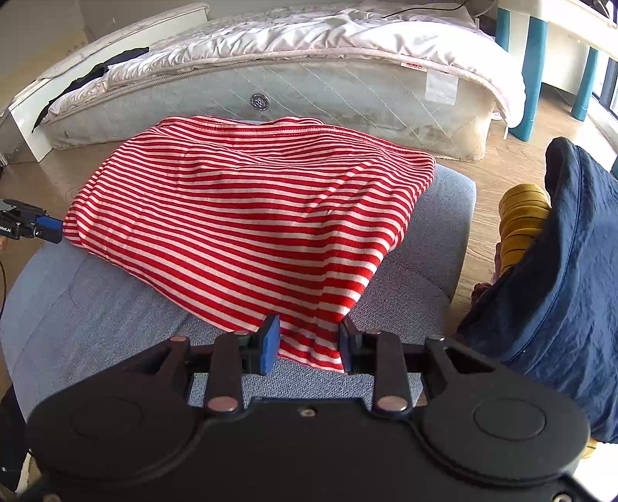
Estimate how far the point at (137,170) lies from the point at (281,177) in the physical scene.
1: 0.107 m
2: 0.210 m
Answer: 2
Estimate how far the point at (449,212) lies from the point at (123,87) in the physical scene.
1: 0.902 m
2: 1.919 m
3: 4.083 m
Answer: 1
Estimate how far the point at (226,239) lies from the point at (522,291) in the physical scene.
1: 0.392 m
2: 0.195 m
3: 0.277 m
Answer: 2
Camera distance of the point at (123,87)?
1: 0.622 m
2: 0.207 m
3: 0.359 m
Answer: 1
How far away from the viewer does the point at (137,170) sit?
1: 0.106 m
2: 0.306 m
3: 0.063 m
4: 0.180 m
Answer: 2
